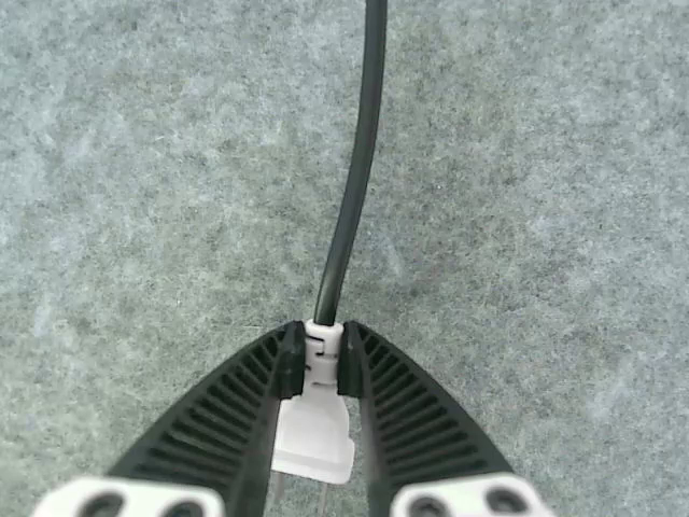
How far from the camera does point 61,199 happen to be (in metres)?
0.18

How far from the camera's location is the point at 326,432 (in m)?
0.14

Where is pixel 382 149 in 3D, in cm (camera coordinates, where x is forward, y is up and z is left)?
(18.3, 4.1, -1.0)

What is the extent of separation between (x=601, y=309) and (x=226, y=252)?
139 mm

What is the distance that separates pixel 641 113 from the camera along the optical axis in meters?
0.19

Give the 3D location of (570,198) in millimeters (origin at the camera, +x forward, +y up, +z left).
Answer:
(184, 23, -81)

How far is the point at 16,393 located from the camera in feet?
0.55

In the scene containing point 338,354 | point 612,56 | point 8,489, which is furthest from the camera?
point 612,56

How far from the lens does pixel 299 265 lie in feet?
0.58

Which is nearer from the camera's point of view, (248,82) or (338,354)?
(338,354)

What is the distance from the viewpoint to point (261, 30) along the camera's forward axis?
187 mm

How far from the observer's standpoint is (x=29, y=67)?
0.597 ft

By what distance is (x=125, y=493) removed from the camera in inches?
2.85

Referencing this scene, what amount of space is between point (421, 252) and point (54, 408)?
140mm

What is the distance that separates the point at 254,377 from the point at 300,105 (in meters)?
0.11

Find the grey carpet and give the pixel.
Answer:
[560, 217]

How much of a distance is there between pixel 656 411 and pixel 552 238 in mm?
72
